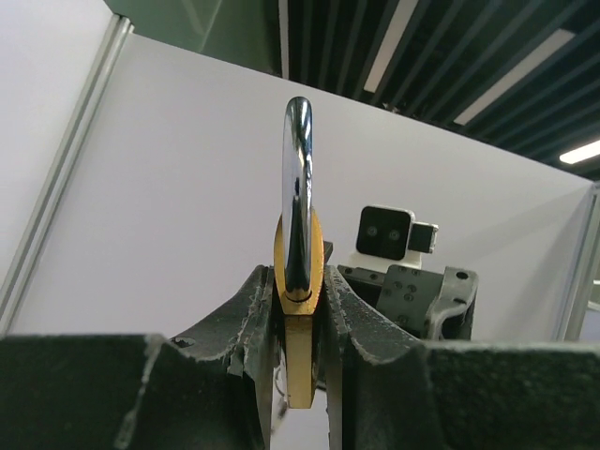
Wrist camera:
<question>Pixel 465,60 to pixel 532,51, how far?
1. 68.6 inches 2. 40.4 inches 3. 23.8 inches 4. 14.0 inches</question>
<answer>4</answer>
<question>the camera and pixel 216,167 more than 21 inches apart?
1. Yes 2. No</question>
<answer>1</answer>
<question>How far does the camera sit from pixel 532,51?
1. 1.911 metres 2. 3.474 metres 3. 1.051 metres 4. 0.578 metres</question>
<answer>1</answer>
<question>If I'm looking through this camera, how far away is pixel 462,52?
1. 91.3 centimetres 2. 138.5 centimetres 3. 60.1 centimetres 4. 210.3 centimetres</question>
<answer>4</answer>
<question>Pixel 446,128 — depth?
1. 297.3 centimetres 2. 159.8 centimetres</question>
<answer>1</answer>
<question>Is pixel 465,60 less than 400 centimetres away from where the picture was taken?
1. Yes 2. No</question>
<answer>1</answer>
